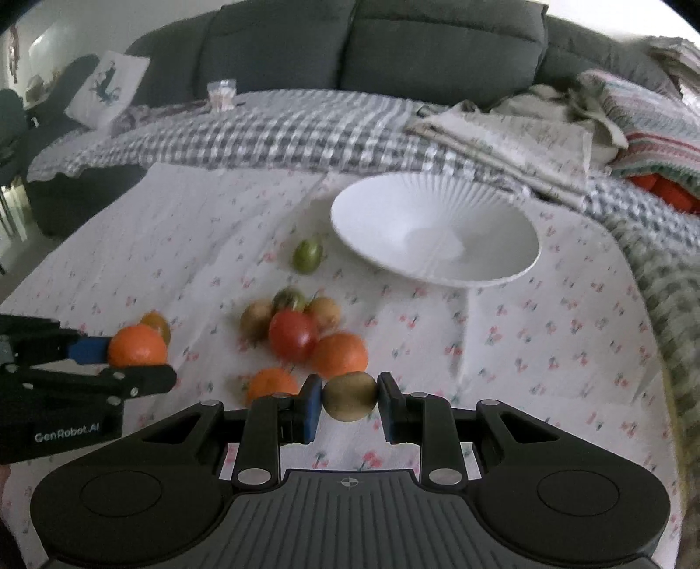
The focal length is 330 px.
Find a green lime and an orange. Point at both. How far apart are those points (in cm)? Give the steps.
Green lime: at (309, 251), depth ≈ 29.5 cm
Orange: at (137, 344), depth ≈ 16.4 cm
Difference across the image ≈ 11.5 cm
Depth difference = 29.5 - 16.4 = 13.1 cm
Total distance = sqrt(difference across the image^2 + depth difference^2) = sqrt(11.5^2 + 13.1^2) = 17.4 cm
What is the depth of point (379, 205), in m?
0.361
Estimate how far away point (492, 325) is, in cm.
26.0
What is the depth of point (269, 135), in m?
0.498
